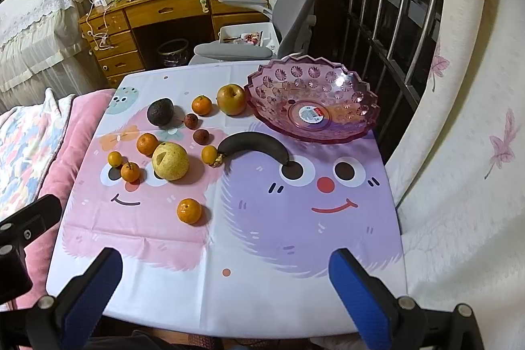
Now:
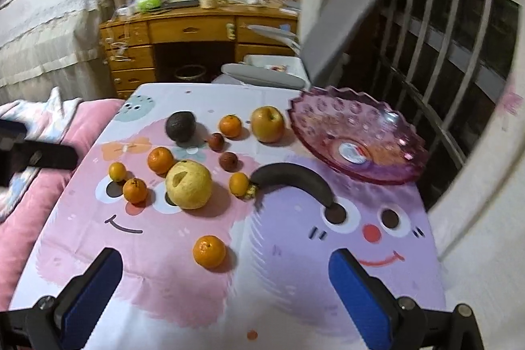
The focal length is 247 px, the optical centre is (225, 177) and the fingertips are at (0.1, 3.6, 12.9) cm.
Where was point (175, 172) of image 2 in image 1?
[157, 153]
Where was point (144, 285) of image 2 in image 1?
[146, 243]
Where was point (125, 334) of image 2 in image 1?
[135, 283]
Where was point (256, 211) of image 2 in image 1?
[225, 174]
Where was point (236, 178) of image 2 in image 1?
[206, 150]
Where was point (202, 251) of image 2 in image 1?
[183, 211]
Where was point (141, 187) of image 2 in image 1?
[134, 169]
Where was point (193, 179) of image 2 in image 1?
[171, 157]
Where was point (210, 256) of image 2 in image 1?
[189, 215]
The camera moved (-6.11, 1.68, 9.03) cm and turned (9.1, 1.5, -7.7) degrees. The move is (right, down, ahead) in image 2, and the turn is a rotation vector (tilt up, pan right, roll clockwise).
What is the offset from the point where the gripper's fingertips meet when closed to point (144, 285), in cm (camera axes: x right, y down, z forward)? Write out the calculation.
In image 1: (146, 243)
Lens distortion: noticeable, but triangulation still works here
Without the rotation = (146, 243) rotated by (-9.1, -1.5, 7.7) degrees = (123, 275)
Shift in x = 123 - 144 = -21 px
Pixels from centre = 123 - 225 = -102 px
Depth = (focal length × move right - pixels from centre × move ahead) / shift = (247 × (-6.11) - (-102) × 9.03) / (-21) = (-1509.17 - (-921.06)) / (-21) = -588.11 / (-21) = 28.0 cm
Right of the camera ≈ -10.2 cm
Down from the camera ≈ 13.6 cm
From the fingertips = (right, down, depth) - fingertips = (-10.2, 13.6, 28.0) - (0.1, 3.6, 12.9) = (-10.3, 10.0, 15.1) cm
Would closing now pinch that exact spot? no
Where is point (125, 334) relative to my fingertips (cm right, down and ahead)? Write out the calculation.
In image 1: (135, 283)
Lens distortion: too large to triangulate
Depth ≈ 24.1 cm
Right of the camera ≈ -12.3 cm
Down from the camera ≈ 19.4 cm
From the fingertips = (right, down, depth) - fingertips = (-12.3, 19.4, 24.1) - (0.1, 3.6, 12.9) = (-12.4, 15.8, 11.2) cm
Would closing now pinch that exact spot? no
